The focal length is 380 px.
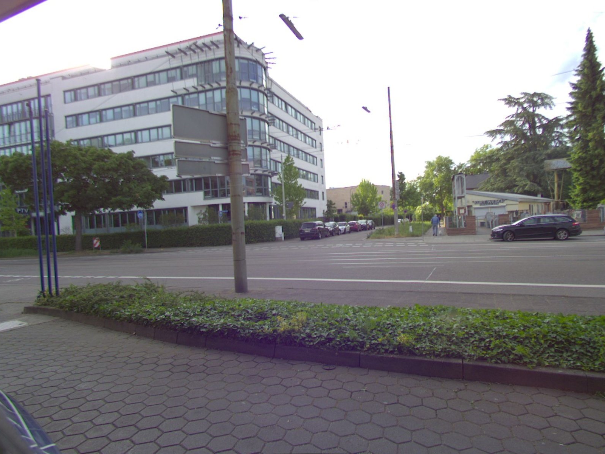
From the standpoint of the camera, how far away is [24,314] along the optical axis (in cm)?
792

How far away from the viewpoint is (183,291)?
34.4 feet

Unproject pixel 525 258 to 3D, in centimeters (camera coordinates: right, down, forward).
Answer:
(799, 110, 1326)

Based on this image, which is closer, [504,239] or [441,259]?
[441,259]

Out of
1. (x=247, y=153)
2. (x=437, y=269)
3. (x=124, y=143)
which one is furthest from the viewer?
(x=124, y=143)

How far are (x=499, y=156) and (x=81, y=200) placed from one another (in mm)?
71110

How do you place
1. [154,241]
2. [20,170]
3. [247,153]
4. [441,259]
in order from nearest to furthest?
[247,153] < [441,259] < [20,170] < [154,241]

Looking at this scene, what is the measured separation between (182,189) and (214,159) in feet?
119

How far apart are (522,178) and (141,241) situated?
203 feet

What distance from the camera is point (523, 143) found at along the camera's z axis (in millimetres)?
74555

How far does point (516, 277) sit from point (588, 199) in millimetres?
37102

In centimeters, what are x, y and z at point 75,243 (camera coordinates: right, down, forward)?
(-1957, 134, 3338)

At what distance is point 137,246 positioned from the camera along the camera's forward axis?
32.3 metres

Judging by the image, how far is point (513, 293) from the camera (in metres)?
7.61

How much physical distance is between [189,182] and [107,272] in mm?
27164

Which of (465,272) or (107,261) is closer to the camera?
(465,272)

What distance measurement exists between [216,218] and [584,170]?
38240 millimetres

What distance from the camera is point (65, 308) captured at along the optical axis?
730 cm

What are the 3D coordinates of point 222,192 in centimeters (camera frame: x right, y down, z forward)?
(-1038, -442, 4933)

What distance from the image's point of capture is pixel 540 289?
8362 mm

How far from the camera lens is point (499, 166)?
233ft

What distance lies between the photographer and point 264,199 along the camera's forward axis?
140ft

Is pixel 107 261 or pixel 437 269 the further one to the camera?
pixel 107 261
